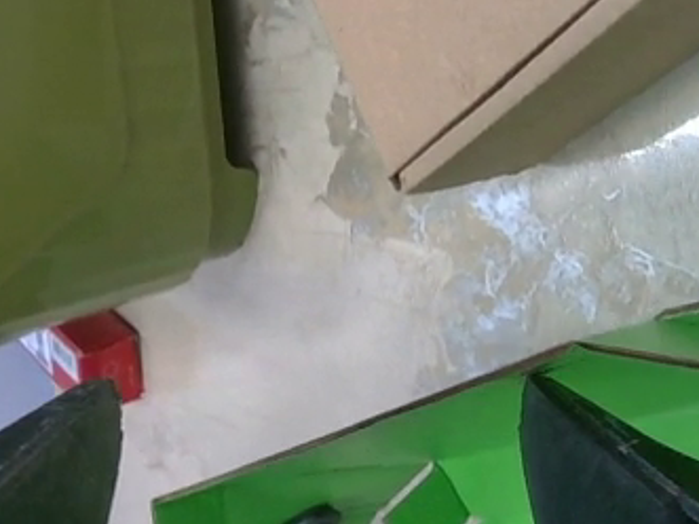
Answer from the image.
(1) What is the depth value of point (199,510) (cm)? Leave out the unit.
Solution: 20.1
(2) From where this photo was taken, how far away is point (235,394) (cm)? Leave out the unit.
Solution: 42.3
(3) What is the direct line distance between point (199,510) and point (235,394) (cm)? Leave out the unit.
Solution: 22.3
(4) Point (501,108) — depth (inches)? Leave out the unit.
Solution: 6.9
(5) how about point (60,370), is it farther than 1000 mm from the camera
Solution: No
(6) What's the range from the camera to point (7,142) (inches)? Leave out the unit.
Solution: 11.0
